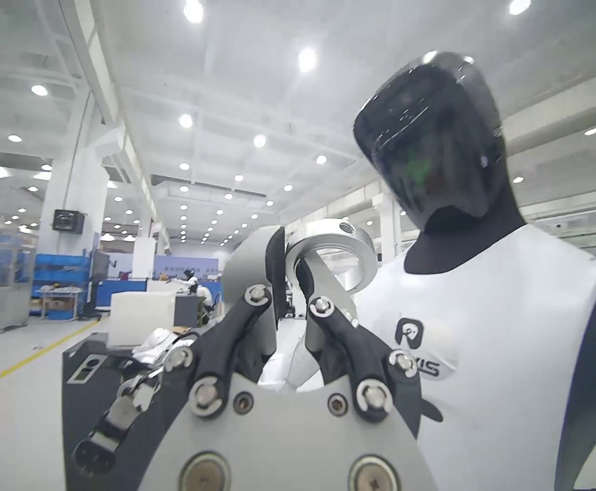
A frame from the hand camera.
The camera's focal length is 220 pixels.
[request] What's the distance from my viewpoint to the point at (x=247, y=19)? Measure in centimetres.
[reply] Approximately 331.4 cm.
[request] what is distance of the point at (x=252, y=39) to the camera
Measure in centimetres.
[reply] Somewhere near 359.0 cm.
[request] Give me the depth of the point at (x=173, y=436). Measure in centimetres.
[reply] Maybe 5.2 cm.
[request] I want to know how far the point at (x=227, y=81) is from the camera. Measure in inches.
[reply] About 169.5 in.
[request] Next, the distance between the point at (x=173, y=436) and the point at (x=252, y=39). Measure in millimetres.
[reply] My estimate is 5085 mm.
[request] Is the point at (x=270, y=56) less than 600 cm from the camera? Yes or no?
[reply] Yes.
